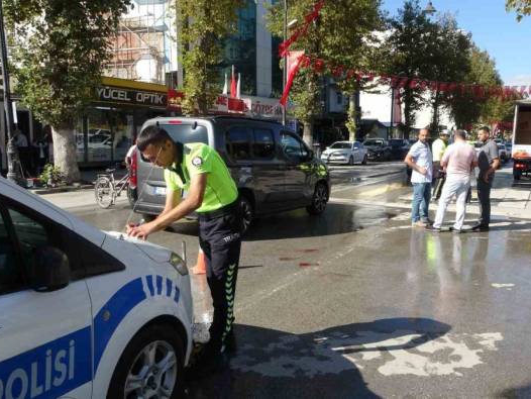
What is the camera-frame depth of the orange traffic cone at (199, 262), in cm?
659.0
